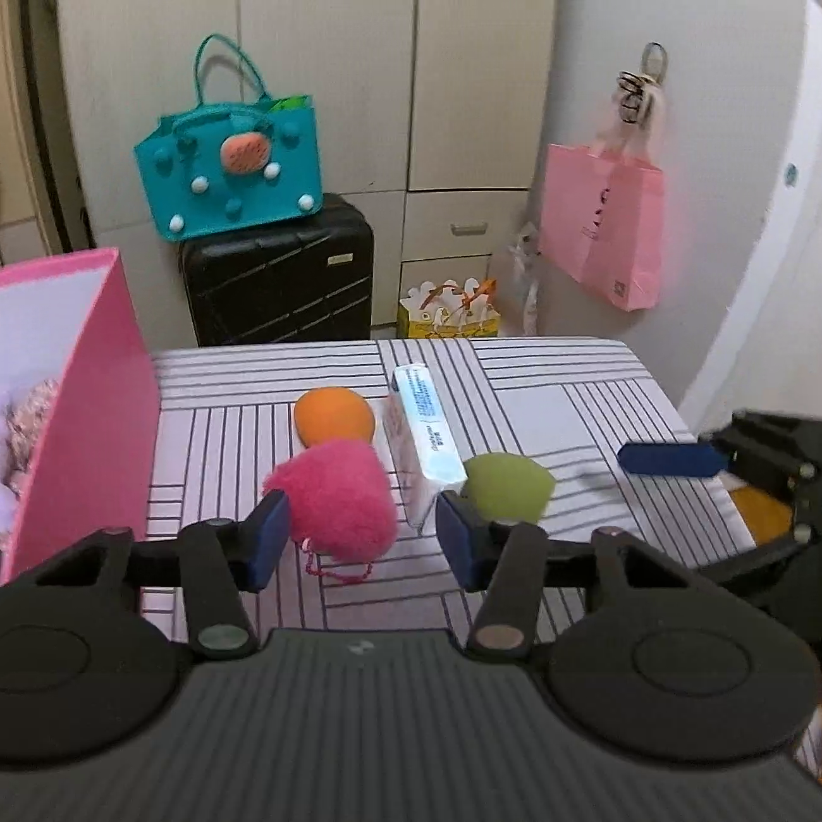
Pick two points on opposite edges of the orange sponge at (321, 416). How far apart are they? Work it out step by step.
Physical size ≈ 4.3 cm
Edge pixels: (293, 419), (373, 413)
Size in the image = √((373 − 293)² + (419 − 413)²) = 80 px
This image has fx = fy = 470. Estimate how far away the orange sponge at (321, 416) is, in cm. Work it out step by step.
Depth = focal length × physical size ÷ size in the image = 470 × 4.3 ÷ 80 = 25.3 cm
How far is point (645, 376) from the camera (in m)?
0.331
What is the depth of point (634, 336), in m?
0.804
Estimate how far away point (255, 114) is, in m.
0.624
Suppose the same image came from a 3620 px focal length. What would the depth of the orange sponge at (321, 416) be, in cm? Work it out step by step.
Depth = focal length × physical size ÷ size in the image = 3620 × 4.3 ÷ 80 = 194.6 cm
